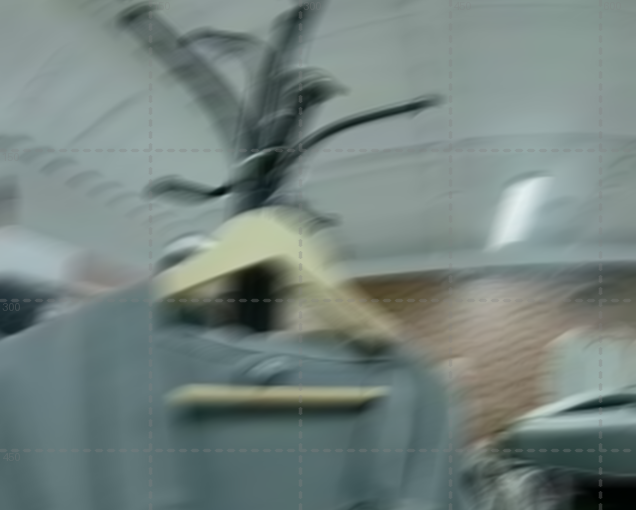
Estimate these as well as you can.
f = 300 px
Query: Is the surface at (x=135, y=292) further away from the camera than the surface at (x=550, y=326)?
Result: No.
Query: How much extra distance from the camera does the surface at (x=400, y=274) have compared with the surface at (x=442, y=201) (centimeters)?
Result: 100
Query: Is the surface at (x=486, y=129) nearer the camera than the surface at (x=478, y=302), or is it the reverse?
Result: surface at (x=486, y=129)
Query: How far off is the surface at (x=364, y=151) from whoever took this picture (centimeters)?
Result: 236
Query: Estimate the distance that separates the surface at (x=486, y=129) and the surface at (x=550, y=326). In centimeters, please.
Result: 227
